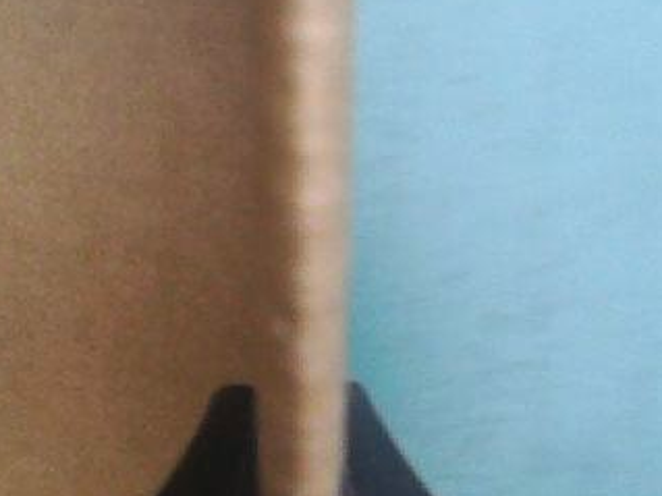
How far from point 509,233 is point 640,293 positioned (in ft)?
0.128

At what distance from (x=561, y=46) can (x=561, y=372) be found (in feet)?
0.294

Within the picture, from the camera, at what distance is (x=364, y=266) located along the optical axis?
0.935 feet

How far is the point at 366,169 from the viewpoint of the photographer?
284 millimetres

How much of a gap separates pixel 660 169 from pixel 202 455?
217 mm

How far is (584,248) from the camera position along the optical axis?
0.943 feet

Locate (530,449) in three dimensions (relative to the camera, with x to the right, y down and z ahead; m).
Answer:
(0.054, 0.055, 0.288)

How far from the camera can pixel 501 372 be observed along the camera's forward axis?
28.7 cm

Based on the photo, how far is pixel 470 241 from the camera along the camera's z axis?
0.286 metres

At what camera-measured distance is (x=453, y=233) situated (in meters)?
0.286

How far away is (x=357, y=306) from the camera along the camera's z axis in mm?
285

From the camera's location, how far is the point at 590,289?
288mm

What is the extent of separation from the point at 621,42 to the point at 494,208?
5.8cm

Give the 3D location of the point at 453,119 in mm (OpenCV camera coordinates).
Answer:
(34, -36, 285)

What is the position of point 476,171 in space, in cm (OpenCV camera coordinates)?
(4.0, -2.1, 28.6)

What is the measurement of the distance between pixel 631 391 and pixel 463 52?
0.103m

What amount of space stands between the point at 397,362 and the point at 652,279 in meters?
0.073

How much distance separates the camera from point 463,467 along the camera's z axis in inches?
11.31
